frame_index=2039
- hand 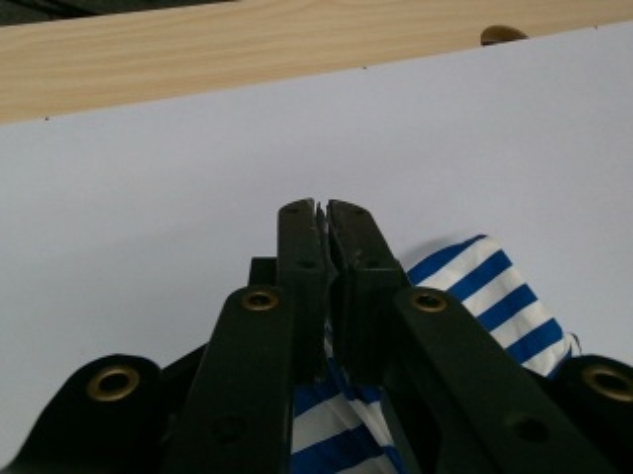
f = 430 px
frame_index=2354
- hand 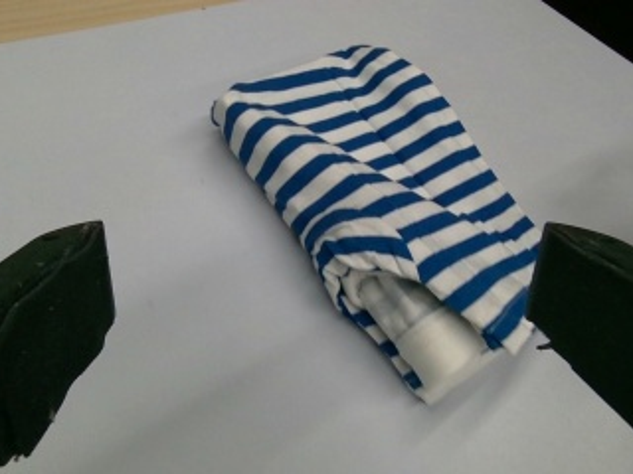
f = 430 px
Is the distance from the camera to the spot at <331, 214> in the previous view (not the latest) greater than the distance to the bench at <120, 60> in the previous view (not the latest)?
No

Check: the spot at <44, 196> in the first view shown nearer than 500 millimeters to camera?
Yes

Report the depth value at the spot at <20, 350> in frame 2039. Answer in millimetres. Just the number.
182

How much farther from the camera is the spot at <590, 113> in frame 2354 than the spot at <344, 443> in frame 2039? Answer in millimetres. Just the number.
220

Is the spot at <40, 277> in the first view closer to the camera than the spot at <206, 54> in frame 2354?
Yes

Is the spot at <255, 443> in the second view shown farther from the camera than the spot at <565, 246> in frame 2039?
No

